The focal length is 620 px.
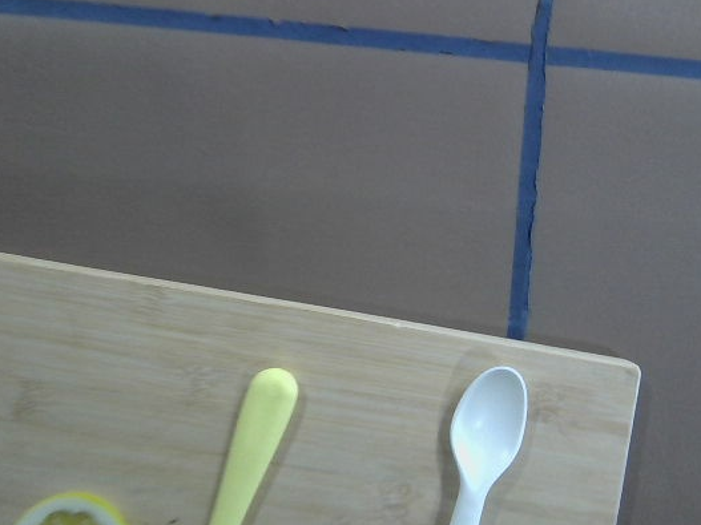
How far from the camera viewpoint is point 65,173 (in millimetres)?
309

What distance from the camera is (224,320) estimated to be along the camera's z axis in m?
0.294

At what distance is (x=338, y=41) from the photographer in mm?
310

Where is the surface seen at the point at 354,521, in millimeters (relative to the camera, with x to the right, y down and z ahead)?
(2, 120, 289)

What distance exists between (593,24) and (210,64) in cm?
19.5

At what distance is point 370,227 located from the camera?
0.308m

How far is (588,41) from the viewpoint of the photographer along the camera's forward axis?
30.9 centimetres

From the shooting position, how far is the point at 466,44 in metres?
0.309

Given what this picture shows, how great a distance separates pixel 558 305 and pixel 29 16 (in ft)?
0.981

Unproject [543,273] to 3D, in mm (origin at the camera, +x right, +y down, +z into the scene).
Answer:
(97, 5, 307)

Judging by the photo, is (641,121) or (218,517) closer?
(218,517)

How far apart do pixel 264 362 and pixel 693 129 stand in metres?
0.245

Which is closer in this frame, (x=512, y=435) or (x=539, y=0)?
(x=512, y=435)

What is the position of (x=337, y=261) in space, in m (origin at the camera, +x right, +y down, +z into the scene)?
(-0.007, -0.001, 0.308)

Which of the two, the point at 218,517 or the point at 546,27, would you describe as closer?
the point at 218,517

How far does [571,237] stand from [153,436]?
0.732 ft

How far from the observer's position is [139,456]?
29.1 cm

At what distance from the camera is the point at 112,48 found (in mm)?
310

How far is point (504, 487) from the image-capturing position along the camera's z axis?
29.0 centimetres

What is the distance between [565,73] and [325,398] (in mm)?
201

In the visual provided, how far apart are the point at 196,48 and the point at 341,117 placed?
0.261 feet
